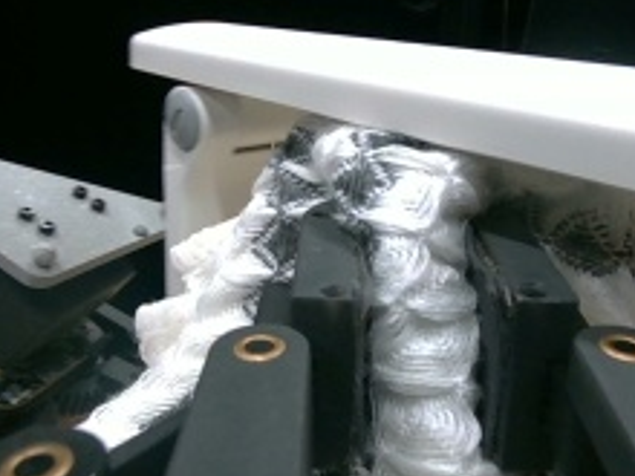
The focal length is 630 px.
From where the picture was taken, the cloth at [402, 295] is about 8 cm away.
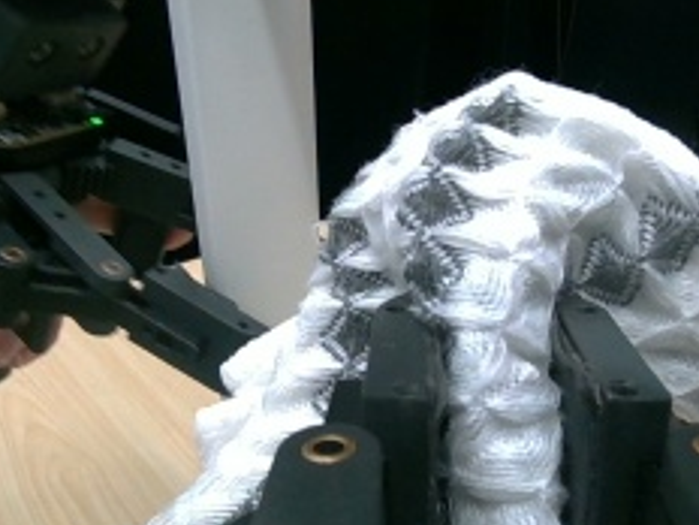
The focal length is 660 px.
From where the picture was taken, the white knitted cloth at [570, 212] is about 9 cm away.
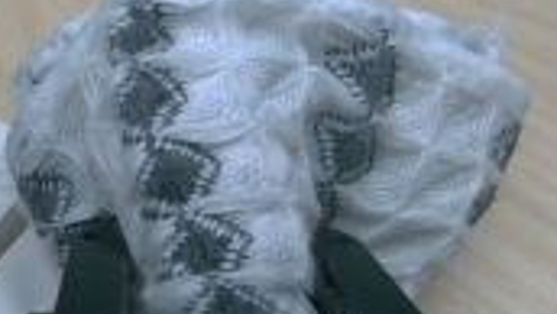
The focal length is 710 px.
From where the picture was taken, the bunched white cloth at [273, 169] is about 7 cm away.
